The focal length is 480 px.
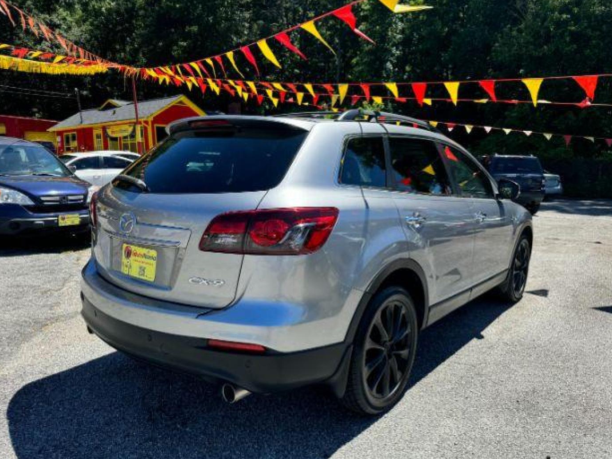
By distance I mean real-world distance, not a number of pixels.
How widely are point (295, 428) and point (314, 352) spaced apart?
66 cm

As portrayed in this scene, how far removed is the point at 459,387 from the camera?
322 cm

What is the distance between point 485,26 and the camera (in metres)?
31.2

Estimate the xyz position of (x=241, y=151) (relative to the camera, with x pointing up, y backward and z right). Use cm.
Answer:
(42, -263, -35)

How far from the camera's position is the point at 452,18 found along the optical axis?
34.1 meters

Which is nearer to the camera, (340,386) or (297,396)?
(340,386)

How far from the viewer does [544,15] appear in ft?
84.8

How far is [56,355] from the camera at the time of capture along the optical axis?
11.7 ft

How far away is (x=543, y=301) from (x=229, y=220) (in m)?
4.25

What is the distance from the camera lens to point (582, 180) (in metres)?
23.5

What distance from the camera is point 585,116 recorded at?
2554cm

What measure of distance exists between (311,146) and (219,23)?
42.5 meters

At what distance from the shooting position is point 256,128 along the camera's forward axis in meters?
2.73

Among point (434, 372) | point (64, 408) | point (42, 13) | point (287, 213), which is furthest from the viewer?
point (42, 13)

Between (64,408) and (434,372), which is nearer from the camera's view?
(64,408)

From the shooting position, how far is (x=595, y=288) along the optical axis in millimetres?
5823

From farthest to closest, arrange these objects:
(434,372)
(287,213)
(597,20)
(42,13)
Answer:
(42,13) → (597,20) → (434,372) → (287,213)

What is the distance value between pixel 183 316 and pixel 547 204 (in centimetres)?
1915

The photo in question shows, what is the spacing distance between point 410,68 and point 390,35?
125 inches

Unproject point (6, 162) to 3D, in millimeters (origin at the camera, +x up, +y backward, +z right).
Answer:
(1019, -7410, -4556)

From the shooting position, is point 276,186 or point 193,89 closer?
point 276,186

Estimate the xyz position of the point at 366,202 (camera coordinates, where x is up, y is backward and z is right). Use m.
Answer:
(0.15, -2.67, 0.34)

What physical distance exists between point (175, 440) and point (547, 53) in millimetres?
28763
